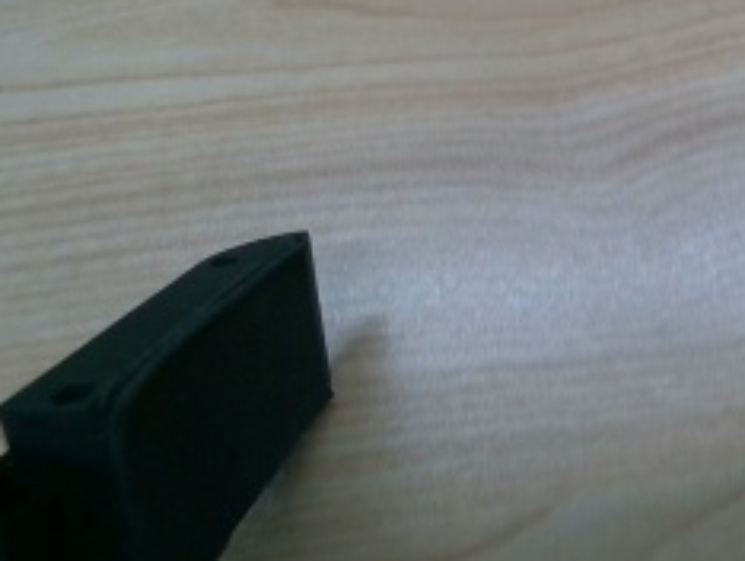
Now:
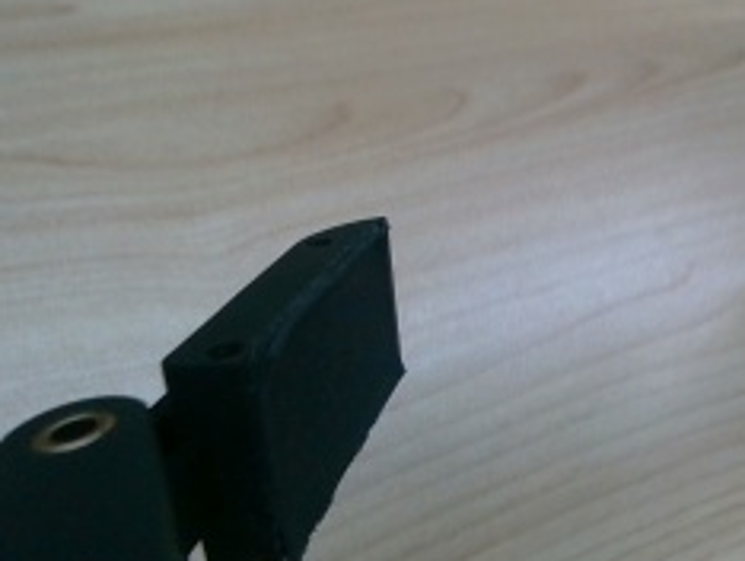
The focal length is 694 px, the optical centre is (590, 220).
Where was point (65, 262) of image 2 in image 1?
[367, 168]
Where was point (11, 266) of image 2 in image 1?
[293, 169]
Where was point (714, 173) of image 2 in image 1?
out of view
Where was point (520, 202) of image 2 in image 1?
out of view
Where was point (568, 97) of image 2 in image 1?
out of view
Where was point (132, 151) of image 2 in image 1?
out of view
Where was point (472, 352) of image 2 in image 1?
out of view
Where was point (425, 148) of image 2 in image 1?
out of view
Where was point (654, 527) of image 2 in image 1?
out of view
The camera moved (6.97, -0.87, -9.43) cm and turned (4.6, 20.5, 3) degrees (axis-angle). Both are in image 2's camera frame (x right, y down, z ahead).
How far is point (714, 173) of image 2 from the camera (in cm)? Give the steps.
Same point in image 1: out of view, so can't triangulate
Estimated depth ≈ 27.1 cm
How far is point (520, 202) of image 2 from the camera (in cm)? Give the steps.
Same point in image 1: out of view, so can't triangulate
Estimated depth ≈ 23.8 cm
